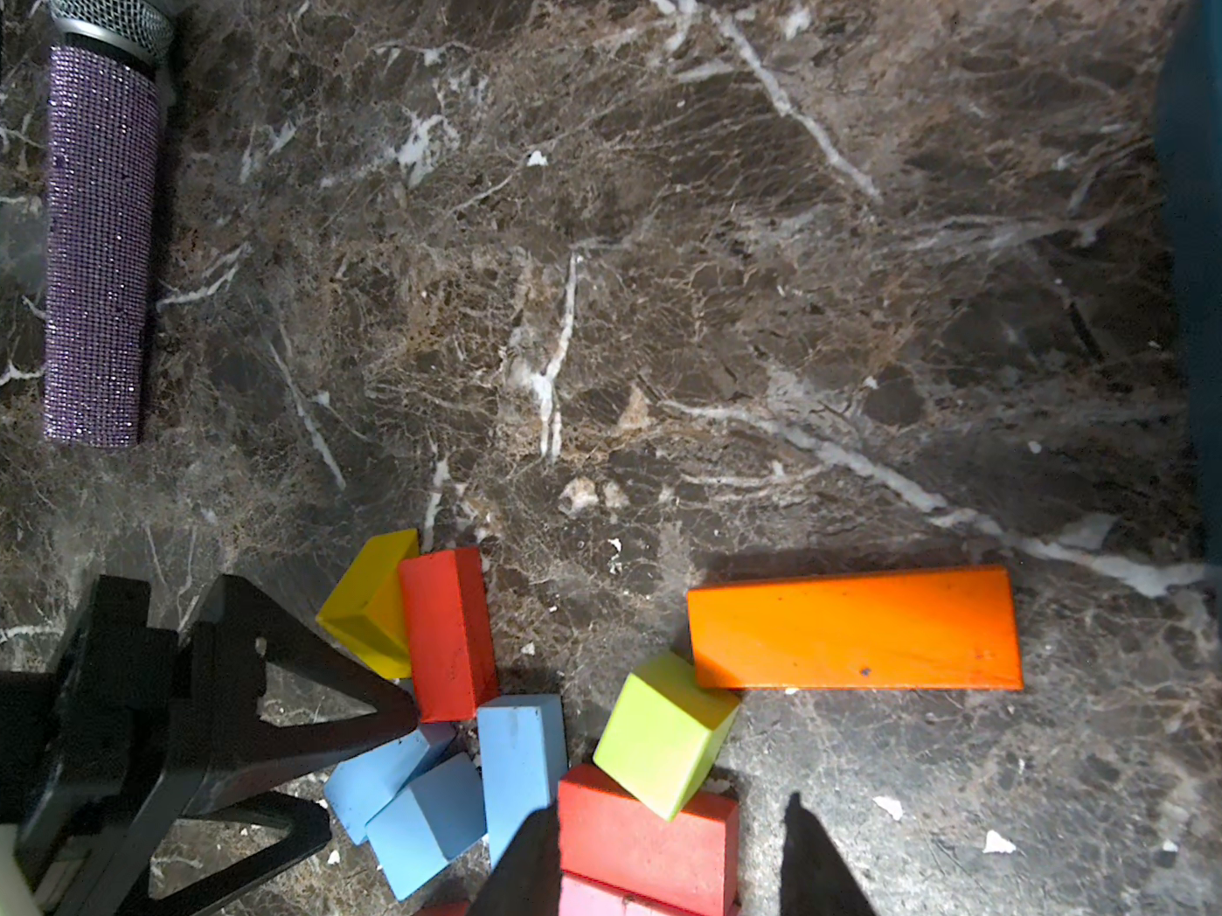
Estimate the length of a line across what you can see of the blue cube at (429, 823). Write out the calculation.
Physical size ≈ 2.9 cm
Edges: (403, 790), (456, 857)
Size in pixels = √((456 - 403)² + (857 - 790)²) = 85 px
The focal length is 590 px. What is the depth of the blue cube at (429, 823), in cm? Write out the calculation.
Depth = focal length · physical size / size in pixels = 590 · 2.9 / 85 = 20.1 cm
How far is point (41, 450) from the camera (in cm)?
37.6
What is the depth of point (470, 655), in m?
0.22
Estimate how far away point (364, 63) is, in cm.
26.2
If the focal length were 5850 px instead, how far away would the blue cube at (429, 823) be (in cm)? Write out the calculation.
Depth = focal length · physical size / size in pixels = 5850 · 2.9 / 85 = 199.6 cm
